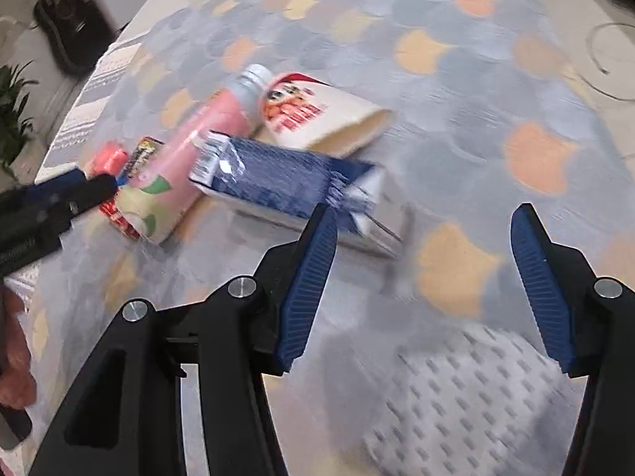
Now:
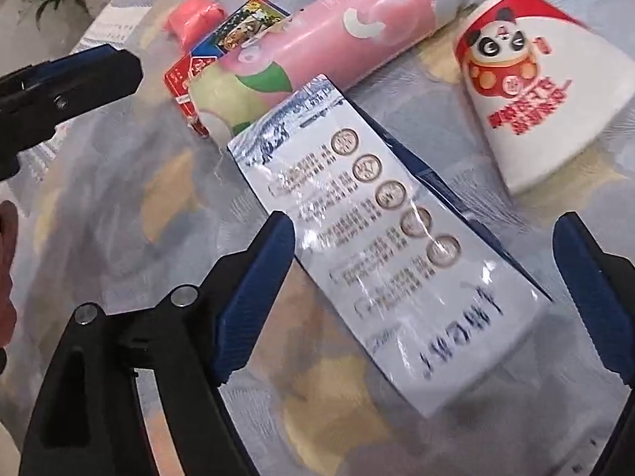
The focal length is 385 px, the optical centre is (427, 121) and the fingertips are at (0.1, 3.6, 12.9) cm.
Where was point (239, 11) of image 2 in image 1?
[137, 150]
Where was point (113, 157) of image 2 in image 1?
[78, 271]
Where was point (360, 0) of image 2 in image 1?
[199, 124]
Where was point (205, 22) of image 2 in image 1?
[116, 162]
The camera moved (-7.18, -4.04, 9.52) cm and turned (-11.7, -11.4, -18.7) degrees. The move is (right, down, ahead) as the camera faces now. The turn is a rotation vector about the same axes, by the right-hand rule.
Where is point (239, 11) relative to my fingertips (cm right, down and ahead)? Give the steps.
Match in image 1: (137, 150)
Lens distortion: too large to triangulate
Depth ≈ 23.4 cm
Right of the camera ≈ -12.9 cm
Down from the camera ≈ -7.6 cm
Offset = (right, down, depth) - fingertips = (-12.9, -7.6, 23.4) - (0.1, 3.6, 12.9) = (-13.0, -11.2, 10.5) cm
Between the fingers? no
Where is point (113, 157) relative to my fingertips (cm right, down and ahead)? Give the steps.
Match in image 1: (78, 271)
Lens distortion: too large to triangulate
Depth ≈ 20.1 cm
Right of the camera ≈ -22.0 cm
Down from the camera ≈ 2.5 cm
Offset = (right, down, depth) - fingertips = (-22.0, 2.5, 20.1) - (0.1, 3.6, 12.9) = (-22.1, -1.1, 7.2) cm
Between the fingers? no
